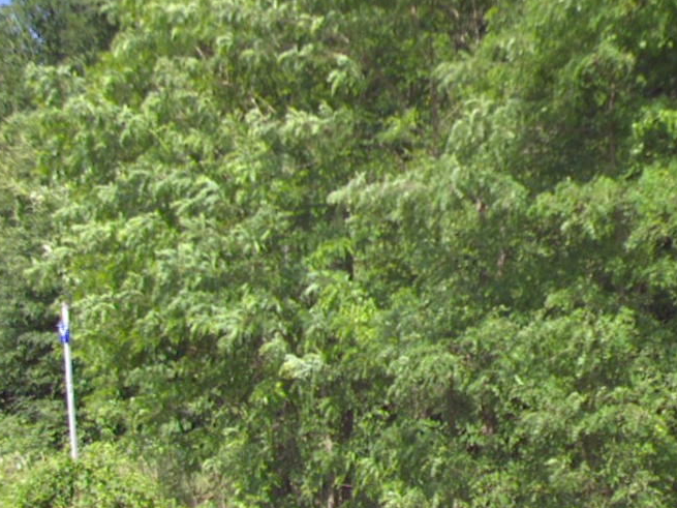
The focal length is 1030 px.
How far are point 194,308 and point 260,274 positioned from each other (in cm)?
101

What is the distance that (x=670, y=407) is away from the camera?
911cm

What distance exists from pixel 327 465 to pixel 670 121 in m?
5.04

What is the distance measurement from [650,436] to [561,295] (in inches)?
70.3

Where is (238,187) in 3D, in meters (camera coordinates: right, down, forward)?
(-1.12, -0.72, 11.96)

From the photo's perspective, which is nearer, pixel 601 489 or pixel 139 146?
pixel 601 489

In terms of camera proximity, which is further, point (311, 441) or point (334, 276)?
point (311, 441)

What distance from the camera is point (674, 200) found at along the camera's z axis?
8642 mm

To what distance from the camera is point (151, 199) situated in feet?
39.4

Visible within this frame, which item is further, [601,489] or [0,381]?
[0,381]

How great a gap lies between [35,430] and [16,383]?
5.72ft

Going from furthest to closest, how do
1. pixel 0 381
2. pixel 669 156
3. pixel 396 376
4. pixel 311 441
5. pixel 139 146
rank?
pixel 0 381
pixel 311 441
pixel 139 146
pixel 396 376
pixel 669 156

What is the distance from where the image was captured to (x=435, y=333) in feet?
31.4

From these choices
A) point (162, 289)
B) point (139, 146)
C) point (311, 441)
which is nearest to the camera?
point (162, 289)

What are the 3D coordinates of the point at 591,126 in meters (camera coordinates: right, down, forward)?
(2.31, -1.12, 9.39)

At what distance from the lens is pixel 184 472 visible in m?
14.0

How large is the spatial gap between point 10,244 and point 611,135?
20.9m

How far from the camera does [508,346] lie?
9.43 meters

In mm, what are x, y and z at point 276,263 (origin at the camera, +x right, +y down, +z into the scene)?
(-677, 113, 11728)

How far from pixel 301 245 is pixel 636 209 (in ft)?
13.7

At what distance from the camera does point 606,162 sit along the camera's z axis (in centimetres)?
968

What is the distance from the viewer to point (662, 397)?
9.36 metres

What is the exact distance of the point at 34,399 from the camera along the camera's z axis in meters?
28.2
